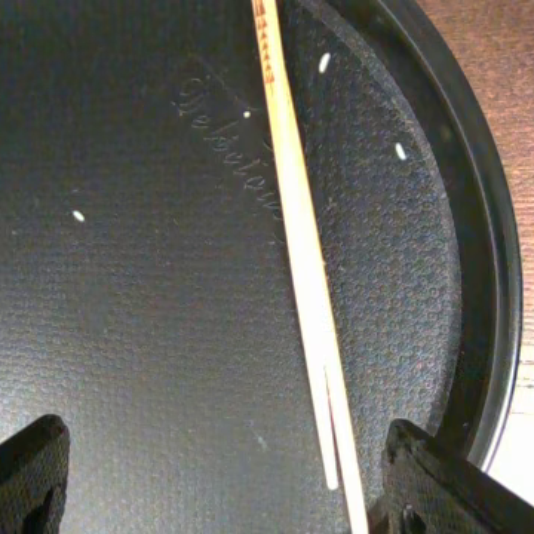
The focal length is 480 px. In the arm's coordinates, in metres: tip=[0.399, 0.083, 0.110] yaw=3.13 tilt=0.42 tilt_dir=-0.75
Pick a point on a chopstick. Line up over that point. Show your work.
Chopstick: pixel (307, 266)
Where the gripper would land: (307, 313)
Gap right in the image ≈ 0.000 m
Gap up in the image ≈ 0.020 m
Image right, in the arm's axes = (cos(yaw), sin(yaw)) = (cos(3.13), sin(3.13)) = (-1.000, 0.012)
Image up, in the arm's axes = (-sin(yaw), cos(yaw)) = (-0.012, -1.000)
Move = gap right × image right + gap up × image up = 0.000 × (-1.000, 0.012) + 0.020 × (-0.012, -1.000) = (0.000, -0.020) m
Goal = tip + move = (0.399, 0.083) + (0.000, -0.020) = (0.399, 0.063) m
Length of the move = √(0.000² + (-0.020)²) = 0.02000 m
Already lined up (within 0.02 m)? 0.02000 ≥ 0.02, so no
